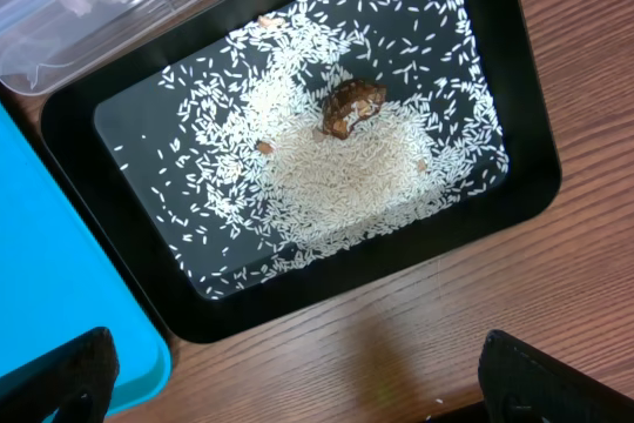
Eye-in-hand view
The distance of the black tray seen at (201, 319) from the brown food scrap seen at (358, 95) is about 19 centimeters.
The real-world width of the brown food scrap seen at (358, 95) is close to 3 centimeters.
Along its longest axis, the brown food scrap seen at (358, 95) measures 4 centimeters.
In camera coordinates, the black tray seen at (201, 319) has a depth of 29 centimeters.
